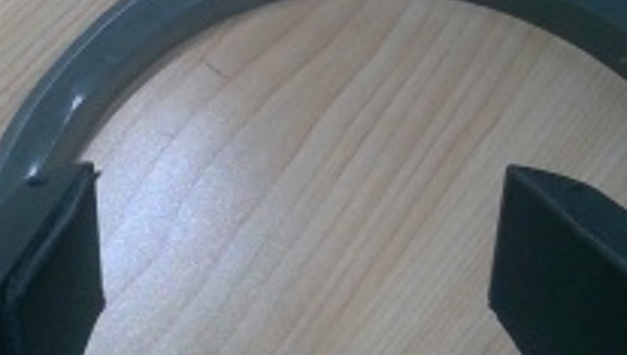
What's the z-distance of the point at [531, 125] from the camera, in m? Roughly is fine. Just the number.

0.22

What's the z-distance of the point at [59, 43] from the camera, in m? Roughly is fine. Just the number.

0.20

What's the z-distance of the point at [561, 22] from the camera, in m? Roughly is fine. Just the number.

0.23

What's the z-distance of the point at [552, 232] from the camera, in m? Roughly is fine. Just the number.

0.09

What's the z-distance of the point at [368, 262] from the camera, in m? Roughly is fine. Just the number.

0.20

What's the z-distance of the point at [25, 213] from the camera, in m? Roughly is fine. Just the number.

0.08

